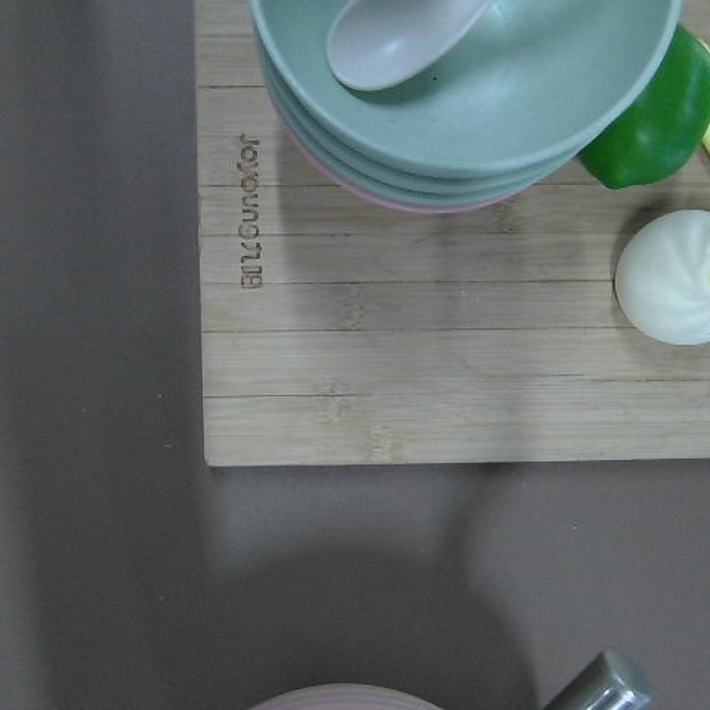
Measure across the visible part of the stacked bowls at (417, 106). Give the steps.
True size ≈ 11.2 cm
Endpoints: (275, 106), (626, 106)
Apparent size = 626 - 275 = 351 px
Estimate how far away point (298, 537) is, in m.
0.34
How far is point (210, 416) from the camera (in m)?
0.32
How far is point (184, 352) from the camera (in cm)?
33.5
